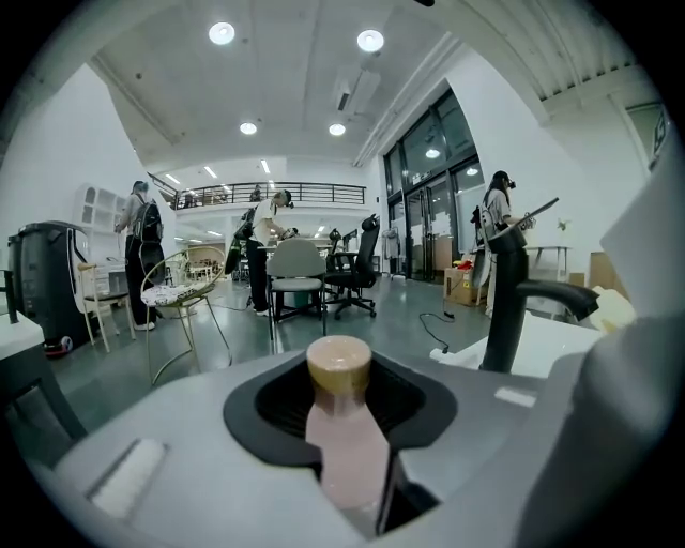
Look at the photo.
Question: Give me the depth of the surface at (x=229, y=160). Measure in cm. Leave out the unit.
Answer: 478.1

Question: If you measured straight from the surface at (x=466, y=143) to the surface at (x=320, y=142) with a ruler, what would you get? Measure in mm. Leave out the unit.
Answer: 4667

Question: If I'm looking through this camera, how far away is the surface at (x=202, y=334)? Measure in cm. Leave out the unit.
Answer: 117.6

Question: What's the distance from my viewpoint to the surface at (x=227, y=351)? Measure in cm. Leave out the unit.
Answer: 97.4

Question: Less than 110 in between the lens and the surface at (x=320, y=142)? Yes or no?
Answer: no

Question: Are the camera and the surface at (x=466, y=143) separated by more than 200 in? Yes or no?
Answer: no

